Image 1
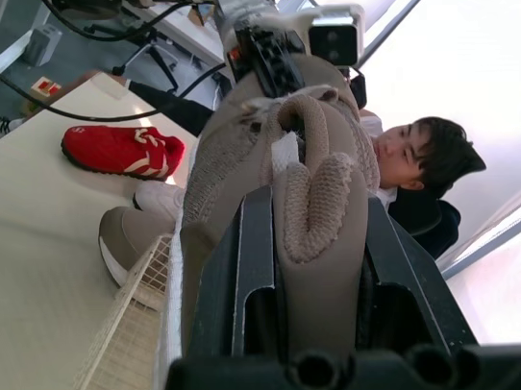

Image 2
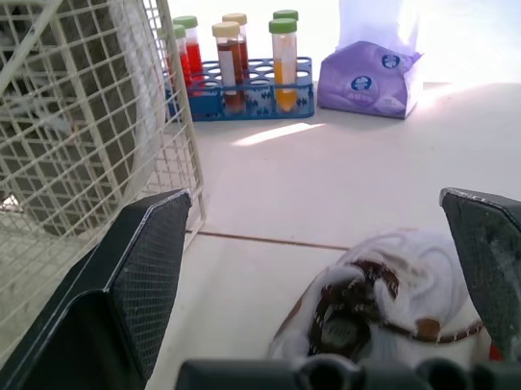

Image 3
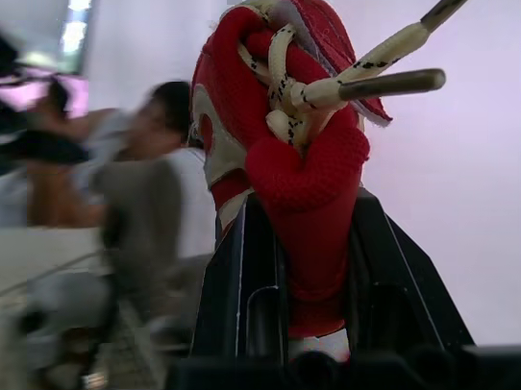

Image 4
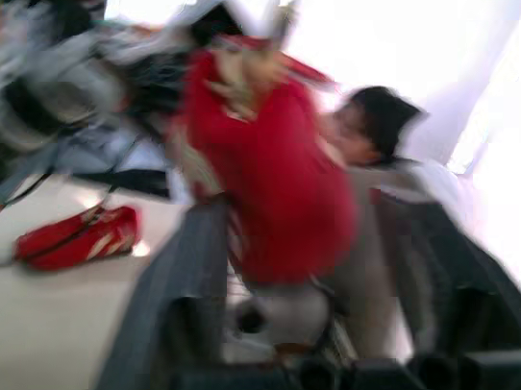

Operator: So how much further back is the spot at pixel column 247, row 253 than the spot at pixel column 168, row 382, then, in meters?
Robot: Roughly 0.035m
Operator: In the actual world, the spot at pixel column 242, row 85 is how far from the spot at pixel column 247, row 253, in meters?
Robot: Roughly 0.048m
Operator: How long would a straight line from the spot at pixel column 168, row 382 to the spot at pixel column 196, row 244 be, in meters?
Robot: Roughly 0.026m
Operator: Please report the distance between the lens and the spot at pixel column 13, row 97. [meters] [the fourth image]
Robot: Roughly 0.311m
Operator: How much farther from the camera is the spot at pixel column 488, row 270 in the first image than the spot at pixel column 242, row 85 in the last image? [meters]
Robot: 0.848m
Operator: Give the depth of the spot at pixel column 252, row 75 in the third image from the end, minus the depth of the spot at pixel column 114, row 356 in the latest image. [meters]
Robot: 0.440m
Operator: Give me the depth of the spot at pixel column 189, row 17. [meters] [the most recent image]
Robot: Roughly 0.236m
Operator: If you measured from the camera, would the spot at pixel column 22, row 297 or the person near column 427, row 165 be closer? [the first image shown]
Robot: The spot at pixel column 22, row 297
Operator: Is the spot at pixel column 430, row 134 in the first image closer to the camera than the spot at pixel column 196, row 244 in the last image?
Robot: Nope
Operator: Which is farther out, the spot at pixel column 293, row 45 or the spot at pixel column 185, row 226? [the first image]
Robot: The spot at pixel column 293, row 45
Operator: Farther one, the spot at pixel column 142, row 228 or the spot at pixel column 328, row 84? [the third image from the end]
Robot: The spot at pixel column 328, row 84
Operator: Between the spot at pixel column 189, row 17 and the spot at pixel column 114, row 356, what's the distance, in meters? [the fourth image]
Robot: Roughly 0.220m
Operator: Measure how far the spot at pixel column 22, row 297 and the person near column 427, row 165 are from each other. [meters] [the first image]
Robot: Roughly 0.842m
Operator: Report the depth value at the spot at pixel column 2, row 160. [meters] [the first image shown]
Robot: Roughly 0.431m
